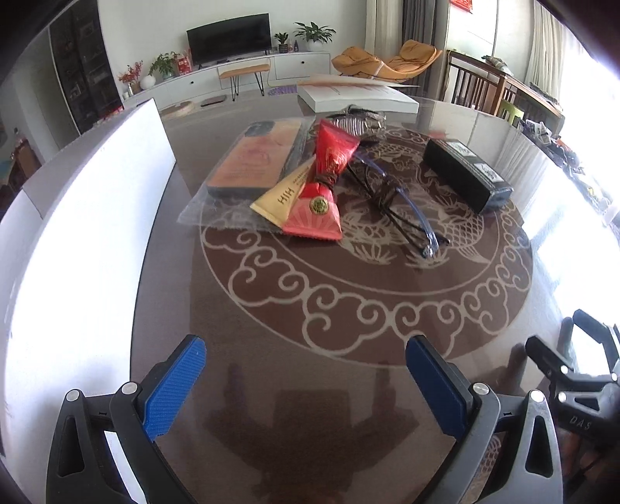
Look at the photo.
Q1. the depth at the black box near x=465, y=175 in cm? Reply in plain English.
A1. Looks like 19 centimeters.

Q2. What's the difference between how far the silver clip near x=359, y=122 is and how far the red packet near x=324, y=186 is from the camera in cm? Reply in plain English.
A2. By about 4 centimeters.

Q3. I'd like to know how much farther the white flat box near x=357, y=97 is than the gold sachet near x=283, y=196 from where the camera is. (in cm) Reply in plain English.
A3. The gap is 13 centimeters.

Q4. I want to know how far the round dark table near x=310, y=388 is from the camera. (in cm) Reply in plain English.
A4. It's 12 centimeters away.

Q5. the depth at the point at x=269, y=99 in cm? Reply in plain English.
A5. Maybe 38 centimeters.

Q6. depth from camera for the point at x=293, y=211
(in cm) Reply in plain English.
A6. Roughly 17 centimeters.

